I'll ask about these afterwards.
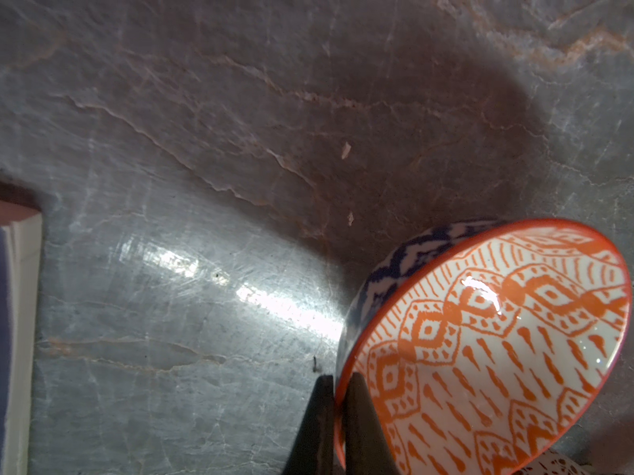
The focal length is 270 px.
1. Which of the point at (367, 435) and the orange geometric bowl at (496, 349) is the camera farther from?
orange geometric bowl at (496, 349)
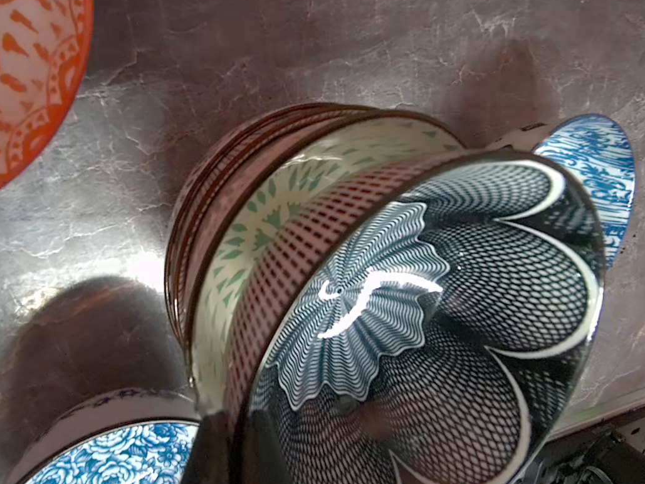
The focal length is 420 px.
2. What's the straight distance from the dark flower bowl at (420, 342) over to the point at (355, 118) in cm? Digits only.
8.6
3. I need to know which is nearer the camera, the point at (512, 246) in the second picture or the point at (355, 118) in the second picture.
point at (355, 118) in the second picture
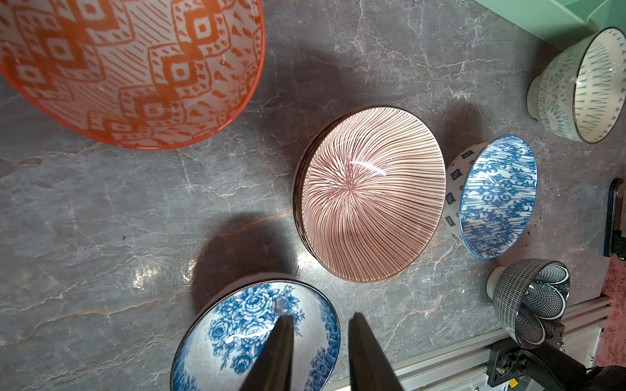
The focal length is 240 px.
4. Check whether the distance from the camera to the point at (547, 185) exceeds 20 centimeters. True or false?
True.
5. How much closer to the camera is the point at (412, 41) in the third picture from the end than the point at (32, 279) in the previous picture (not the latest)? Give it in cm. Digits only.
6.5
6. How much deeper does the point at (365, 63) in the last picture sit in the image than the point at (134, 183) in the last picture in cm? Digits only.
4.4
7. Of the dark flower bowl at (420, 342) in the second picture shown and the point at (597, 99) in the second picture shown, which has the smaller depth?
dark flower bowl at (420, 342) in the second picture shown
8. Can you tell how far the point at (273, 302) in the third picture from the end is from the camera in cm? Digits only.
13.4
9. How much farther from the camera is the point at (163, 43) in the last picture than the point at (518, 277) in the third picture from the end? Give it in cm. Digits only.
3.9
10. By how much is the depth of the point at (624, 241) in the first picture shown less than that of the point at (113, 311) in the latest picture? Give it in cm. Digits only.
3.5
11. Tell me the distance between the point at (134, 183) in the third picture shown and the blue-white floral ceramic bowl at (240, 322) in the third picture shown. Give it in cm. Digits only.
13.3
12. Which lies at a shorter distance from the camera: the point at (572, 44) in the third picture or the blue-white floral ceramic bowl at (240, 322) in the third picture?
blue-white floral ceramic bowl at (240, 322) in the third picture
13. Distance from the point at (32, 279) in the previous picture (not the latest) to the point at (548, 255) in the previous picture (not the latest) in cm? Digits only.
19.2
